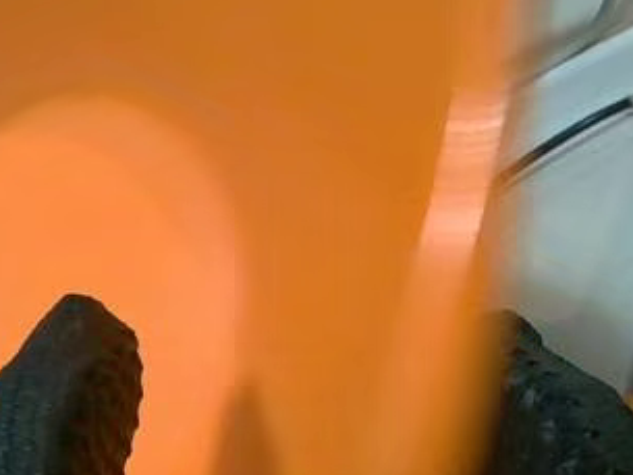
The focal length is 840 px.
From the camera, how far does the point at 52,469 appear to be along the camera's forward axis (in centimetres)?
6.5

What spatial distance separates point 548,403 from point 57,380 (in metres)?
0.046

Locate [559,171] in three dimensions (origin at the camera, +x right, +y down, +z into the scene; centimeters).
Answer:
(12.9, -3.5, 45.8)

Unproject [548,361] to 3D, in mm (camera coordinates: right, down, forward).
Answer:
(23, 12, 84)

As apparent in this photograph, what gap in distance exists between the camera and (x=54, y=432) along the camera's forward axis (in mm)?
69

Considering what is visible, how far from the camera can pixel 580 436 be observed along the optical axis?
7.3cm

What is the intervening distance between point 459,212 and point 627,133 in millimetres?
409

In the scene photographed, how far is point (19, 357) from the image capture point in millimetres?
82

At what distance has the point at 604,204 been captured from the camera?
396mm

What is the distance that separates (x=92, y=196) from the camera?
0.163 metres

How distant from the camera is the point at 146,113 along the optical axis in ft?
0.510

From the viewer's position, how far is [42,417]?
0.233 feet

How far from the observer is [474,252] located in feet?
0.212

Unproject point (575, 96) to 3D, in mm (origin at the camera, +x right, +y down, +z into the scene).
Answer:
(144, -79, 481)
